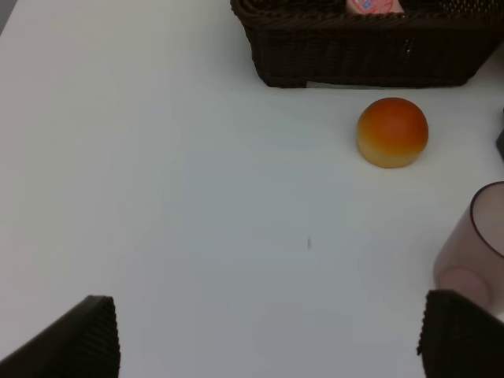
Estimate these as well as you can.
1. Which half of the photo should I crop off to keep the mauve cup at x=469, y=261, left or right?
Left
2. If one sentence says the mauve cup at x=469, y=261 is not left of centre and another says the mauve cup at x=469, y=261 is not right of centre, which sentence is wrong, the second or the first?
The second
